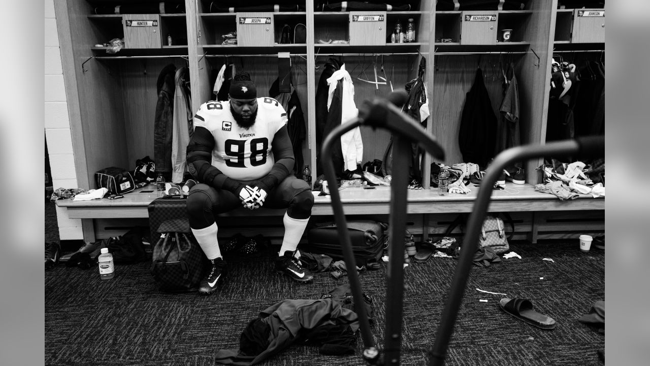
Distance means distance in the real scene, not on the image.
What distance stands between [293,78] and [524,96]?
1.90 meters

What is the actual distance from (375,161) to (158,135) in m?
1.80

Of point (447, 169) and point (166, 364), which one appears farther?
point (447, 169)

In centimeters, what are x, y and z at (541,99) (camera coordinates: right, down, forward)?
(161, -62, 308)

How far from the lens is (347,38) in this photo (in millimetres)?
3525

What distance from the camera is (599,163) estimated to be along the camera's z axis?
320cm

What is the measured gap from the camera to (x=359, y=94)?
12.0ft

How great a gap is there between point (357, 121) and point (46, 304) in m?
2.46

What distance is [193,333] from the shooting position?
1939 mm

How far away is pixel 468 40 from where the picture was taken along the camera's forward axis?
3162 mm

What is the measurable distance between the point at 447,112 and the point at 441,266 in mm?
1559

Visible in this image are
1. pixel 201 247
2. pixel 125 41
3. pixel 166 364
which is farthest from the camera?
pixel 125 41

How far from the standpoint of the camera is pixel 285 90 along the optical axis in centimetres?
324

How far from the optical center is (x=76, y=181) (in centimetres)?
306

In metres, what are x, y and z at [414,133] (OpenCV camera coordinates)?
(0.11, -0.06, 0.52)

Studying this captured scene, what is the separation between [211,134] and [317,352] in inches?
58.6

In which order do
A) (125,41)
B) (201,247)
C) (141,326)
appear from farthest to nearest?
(125,41) > (201,247) > (141,326)

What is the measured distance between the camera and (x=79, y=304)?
2246 millimetres

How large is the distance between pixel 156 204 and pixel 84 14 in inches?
66.2

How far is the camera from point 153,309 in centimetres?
218

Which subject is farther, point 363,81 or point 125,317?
point 363,81

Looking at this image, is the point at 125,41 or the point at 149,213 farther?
the point at 125,41

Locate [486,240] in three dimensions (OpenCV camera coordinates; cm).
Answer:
(112, 40, 288)
